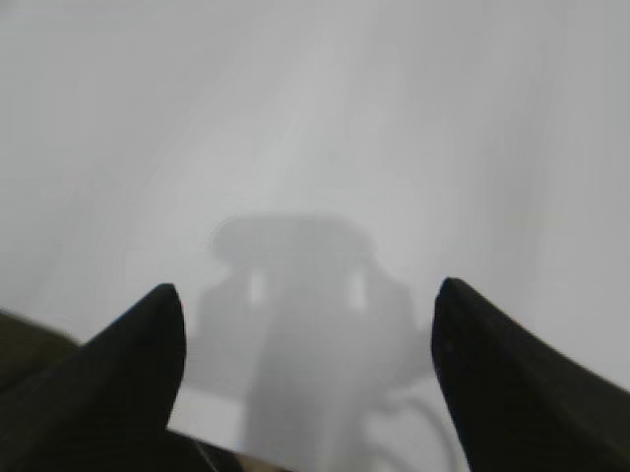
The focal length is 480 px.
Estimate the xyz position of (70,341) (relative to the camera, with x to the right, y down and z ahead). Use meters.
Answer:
(-0.123, 0.062, 0.244)

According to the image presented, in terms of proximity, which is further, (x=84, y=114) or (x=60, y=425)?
(x=84, y=114)

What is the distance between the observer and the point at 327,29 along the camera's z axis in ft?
1.055

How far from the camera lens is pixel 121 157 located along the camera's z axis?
0.921ft

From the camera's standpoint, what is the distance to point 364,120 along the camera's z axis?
0.983 feet

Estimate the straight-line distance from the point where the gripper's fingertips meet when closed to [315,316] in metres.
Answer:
0.138

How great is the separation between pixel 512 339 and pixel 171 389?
73 mm

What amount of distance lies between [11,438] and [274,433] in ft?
0.622

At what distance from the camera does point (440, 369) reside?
117 millimetres

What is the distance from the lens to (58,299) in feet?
0.823

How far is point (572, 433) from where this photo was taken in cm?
6.2

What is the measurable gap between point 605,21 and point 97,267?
36.5 centimetres

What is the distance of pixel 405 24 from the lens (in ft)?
1.072

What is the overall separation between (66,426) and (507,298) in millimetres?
243

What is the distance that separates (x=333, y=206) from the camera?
10.98 inches

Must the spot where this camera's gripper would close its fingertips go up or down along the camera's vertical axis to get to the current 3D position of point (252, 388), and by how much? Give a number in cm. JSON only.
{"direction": "down", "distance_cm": 6.0}

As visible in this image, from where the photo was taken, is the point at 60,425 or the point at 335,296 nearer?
the point at 60,425

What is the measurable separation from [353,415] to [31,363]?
0.519 ft

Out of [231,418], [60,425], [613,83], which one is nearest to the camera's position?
[60,425]

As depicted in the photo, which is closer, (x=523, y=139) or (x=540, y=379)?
(x=540, y=379)

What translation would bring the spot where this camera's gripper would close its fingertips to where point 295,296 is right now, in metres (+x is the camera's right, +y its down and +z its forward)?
(-0.010, 0.017, 0.138)

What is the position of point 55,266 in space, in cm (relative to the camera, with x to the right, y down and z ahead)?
(-13.8, 2.6, 25.7)

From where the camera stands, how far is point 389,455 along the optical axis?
0.771 feet

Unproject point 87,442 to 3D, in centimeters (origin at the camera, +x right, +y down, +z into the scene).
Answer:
(-3.4, 3.3, 7.1)

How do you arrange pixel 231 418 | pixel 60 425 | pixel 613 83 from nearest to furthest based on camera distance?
pixel 60 425
pixel 231 418
pixel 613 83

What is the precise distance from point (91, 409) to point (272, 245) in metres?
0.196

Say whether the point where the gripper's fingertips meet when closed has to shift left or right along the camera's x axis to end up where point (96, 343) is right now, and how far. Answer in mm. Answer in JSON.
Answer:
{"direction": "left", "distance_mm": 39}
